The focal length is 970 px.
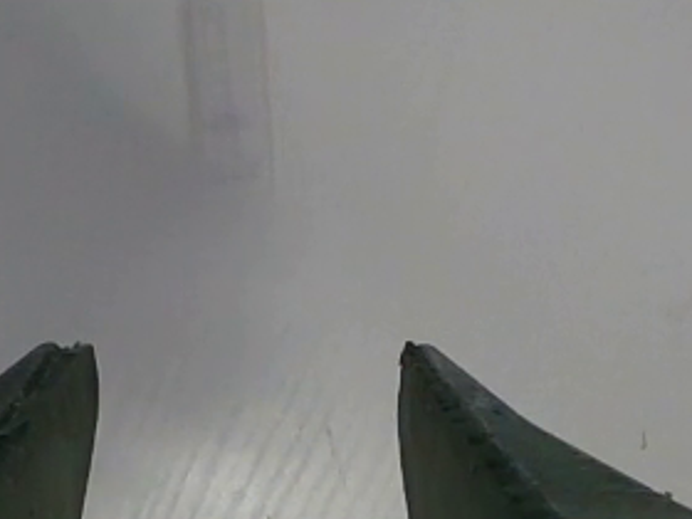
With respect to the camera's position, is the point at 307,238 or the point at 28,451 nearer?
the point at 28,451

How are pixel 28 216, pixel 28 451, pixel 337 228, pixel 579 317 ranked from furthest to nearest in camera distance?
pixel 579 317, pixel 337 228, pixel 28 216, pixel 28 451

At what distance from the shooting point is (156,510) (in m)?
0.203

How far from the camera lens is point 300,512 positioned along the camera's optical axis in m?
0.214

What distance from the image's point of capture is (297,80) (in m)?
0.206

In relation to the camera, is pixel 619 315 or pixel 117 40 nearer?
pixel 117 40

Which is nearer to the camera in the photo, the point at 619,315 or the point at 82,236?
the point at 82,236

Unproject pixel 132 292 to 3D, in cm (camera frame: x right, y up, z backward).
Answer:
(-4.4, -0.7, -19.8)

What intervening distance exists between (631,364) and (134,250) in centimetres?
12.1

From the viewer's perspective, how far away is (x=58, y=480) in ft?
0.393

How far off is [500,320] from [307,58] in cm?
7.4

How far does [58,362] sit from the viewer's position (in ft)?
0.421

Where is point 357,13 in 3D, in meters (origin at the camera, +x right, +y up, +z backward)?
(0.002, 0.053, -0.210)

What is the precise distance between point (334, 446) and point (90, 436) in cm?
8.1

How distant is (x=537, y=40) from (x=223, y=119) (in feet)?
0.246

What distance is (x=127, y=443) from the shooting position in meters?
0.200

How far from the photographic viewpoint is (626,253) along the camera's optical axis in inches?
9.28

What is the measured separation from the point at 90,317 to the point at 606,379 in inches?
4.80

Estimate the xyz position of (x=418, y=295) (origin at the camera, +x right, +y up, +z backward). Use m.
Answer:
(0.016, -0.008, -0.219)

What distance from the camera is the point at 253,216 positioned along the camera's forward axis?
20.5 cm

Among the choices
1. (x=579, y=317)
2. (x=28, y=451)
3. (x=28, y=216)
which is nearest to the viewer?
(x=28, y=451)

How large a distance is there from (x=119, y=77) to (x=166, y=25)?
0.015 meters

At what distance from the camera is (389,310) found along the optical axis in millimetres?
217
